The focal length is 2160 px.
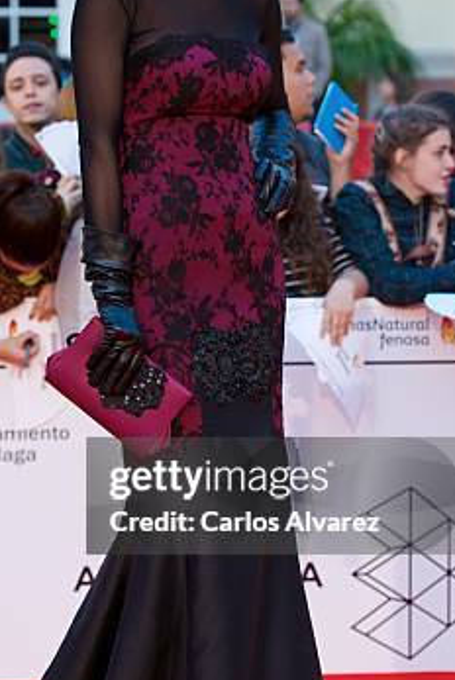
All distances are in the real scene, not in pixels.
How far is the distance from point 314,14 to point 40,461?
1064 cm

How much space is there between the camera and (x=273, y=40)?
4.48m

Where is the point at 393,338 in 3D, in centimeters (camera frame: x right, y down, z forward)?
(47, -1, 617)

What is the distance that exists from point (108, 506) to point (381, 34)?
34.1 ft

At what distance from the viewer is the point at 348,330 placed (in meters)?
6.10

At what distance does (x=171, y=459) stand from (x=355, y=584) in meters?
1.92

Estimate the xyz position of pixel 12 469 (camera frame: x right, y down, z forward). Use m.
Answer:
(-0.60, 0.36, 6.01)

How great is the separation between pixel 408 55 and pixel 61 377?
12351 mm

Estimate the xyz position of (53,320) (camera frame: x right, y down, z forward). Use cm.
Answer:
(-49, -6, 609)

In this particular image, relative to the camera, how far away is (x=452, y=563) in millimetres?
6140

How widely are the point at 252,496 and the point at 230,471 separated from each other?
95 mm

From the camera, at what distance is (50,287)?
240 inches

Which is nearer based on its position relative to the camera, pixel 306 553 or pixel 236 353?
pixel 236 353

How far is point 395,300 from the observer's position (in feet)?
20.1

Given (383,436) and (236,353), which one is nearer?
(236,353)

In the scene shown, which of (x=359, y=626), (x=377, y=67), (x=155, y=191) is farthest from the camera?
(x=377, y=67)

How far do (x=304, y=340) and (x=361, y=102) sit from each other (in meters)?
10.2

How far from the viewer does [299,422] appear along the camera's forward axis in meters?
6.11

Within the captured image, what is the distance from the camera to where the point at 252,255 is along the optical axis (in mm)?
4320

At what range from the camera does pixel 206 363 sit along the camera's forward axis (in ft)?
14.0

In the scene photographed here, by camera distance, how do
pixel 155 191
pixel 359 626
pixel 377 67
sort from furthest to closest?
pixel 377 67 > pixel 359 626 > pixel 155 191

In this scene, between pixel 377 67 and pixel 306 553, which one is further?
pixel 377 67

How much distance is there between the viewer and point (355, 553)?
611cm
